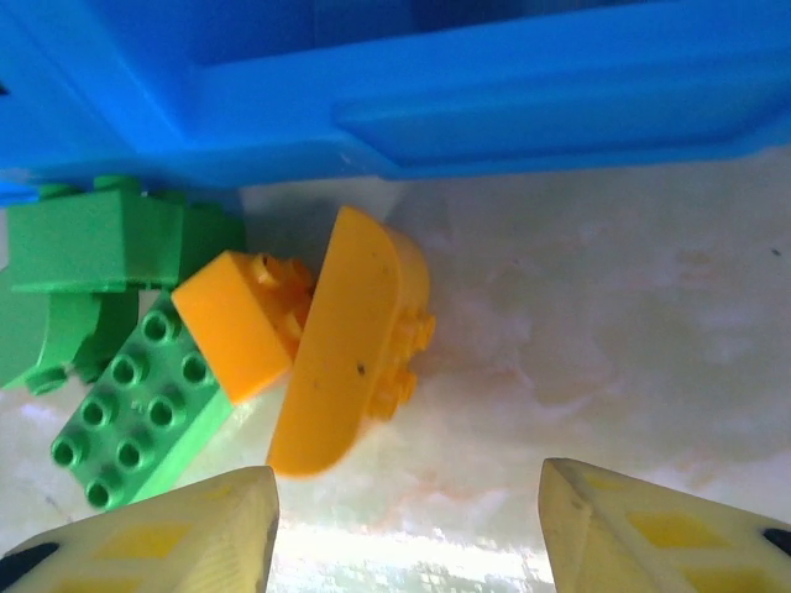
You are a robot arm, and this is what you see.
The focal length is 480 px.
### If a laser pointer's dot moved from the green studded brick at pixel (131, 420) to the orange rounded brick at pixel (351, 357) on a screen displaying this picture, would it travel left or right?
right

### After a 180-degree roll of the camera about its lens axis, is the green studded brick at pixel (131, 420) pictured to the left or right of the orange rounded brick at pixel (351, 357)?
right

